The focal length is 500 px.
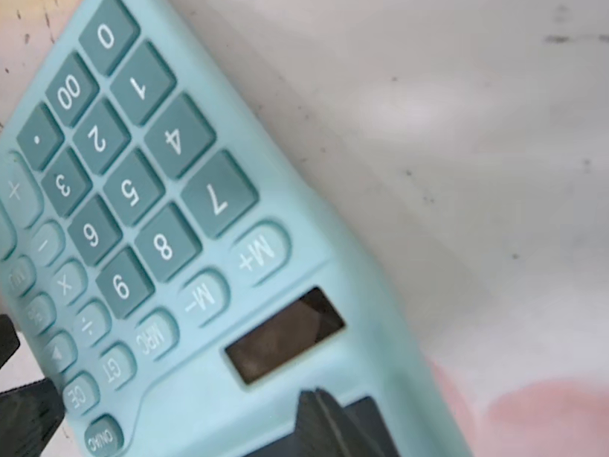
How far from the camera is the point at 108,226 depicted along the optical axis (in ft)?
0.455

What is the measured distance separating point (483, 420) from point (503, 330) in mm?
24

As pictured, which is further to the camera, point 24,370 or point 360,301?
point 24,370

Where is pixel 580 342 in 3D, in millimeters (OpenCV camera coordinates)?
(56, 21, 136)

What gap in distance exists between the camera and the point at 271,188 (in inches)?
4.68

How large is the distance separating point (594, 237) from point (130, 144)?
106 millimetres

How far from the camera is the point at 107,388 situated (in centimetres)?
15.5

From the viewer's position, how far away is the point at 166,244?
133 millimetres

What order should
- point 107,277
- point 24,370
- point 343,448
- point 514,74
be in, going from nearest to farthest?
1. point 343,448
2. point 514,74
3. point 107,277
4. point 24,370

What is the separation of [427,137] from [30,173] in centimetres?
11.9

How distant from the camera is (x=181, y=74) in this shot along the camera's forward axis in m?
0.119

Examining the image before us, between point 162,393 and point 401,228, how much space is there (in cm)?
7.8

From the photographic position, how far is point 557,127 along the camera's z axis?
0.394 ft

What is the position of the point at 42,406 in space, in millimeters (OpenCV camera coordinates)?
(-84, 54, 156)

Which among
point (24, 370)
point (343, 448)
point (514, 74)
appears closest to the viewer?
point (343, 448)

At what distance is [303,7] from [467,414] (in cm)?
10.3

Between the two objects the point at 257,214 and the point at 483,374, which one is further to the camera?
the point at 483,374

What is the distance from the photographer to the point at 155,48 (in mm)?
119

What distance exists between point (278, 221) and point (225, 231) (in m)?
0.014

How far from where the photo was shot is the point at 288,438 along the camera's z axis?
13.0 cm

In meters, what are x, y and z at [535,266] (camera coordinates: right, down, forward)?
(0.048, 0.006, 0.132)

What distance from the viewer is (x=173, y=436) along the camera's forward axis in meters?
0.147

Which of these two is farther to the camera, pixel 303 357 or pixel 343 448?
pixel 303 357
